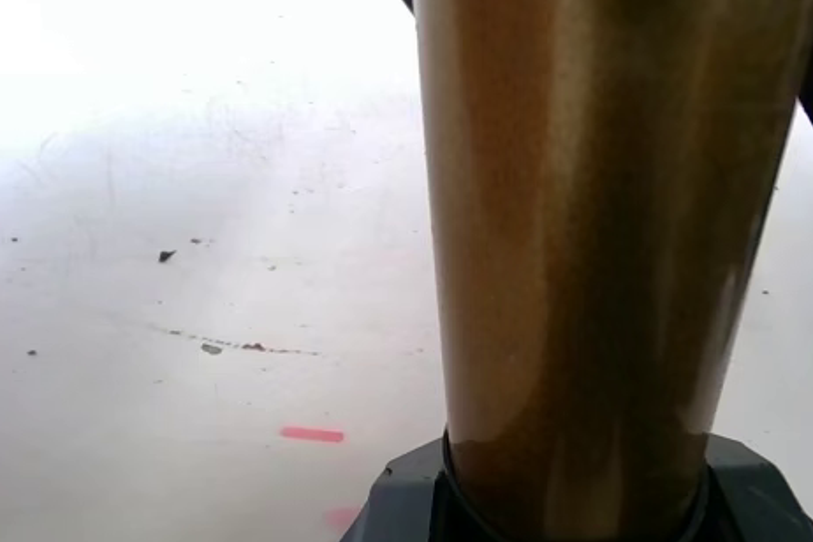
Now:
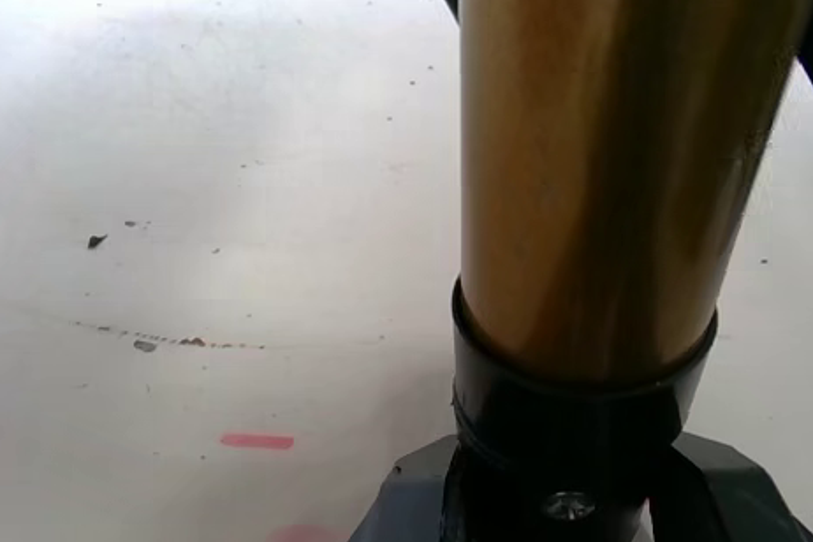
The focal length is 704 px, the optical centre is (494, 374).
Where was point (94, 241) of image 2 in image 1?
[164, 256]
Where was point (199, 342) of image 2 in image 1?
[259, 347]
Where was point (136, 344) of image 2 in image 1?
[203, 347]
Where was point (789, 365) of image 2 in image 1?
[783, 385]
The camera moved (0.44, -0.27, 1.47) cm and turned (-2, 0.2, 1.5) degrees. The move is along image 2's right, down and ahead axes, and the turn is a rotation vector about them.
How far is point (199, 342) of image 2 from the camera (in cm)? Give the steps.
In image 1: (259, 347)
Lens distortion: small
With the camera's turn undone = (259, 347) rotated by (2, -0.2, -1.5) degrees = (255, 329)
Disparity in x = 255 - 199 = 56 px
Pixels from centre = 255 - 494 = -239 px
Depth = (focal length · move right - pixels from centre · move ahead) / disparity = (704 · 0.44 - (-239) · 1.47) / 56 = (309.76 - (-351.33)) / 56 = 661.09 / 56 = 11.8 cm
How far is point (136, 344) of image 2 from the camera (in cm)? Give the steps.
In image 1: (203, 347)
Lens distortion: small
With the camera's turn undone = (203, 347) rotated by (2, -0.2, -1.5) degrees = (199, 330)
Disparity in x = 199 - 136 = 63 px
Pixels from centre = 199 - 494 = -295 px
Depth = (focal length · move right - pixels from centre · move ahead) / disparity = (704 · 0.44 - (-295) · 1.47) / 63 = (309.76 - (-433.65)) / 63 = 743.41 / 63 = 11.8 cm
